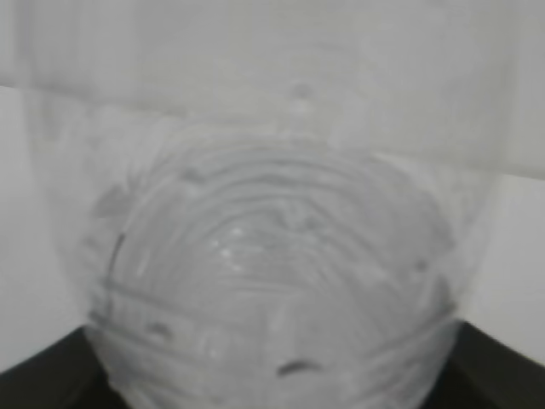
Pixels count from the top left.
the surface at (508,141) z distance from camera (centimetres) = 40
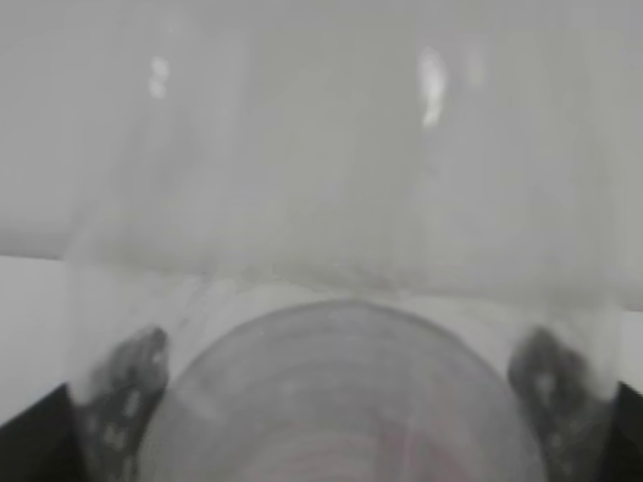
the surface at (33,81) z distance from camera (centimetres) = 25
